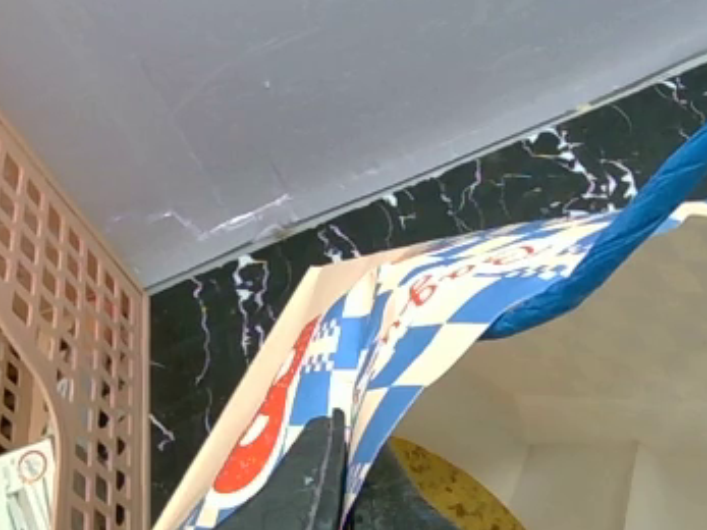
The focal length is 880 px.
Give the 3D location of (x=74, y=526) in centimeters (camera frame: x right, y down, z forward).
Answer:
(-13.7, 12.9, 42.4)

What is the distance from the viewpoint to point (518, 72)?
576mm

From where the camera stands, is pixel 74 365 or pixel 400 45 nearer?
pixel 74 365

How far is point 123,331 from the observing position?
0.55 m

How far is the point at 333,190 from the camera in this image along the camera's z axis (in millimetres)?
601

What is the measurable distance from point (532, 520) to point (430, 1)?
0.31m

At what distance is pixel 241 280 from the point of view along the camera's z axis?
0.58 m

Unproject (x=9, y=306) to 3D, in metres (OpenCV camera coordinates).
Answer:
(-0.165, 0.020, 0.422)

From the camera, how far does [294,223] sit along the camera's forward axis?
0.60m

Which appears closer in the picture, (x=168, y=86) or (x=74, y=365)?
(x=74, y=365)

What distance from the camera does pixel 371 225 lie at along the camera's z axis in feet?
1.89

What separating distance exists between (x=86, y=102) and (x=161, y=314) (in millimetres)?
143

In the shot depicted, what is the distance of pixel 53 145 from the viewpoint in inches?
21.39

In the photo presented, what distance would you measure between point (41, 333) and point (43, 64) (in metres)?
0.16

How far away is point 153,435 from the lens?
52.6 cm

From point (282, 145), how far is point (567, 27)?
19.5 centimetres

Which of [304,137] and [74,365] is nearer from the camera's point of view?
[74,365]

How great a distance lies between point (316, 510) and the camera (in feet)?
0.33

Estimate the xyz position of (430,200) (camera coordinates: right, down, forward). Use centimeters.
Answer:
(5.0, -4.0, 57.3)

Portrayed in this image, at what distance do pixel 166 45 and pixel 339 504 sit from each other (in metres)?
0.45

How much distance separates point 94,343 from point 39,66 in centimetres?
16.0
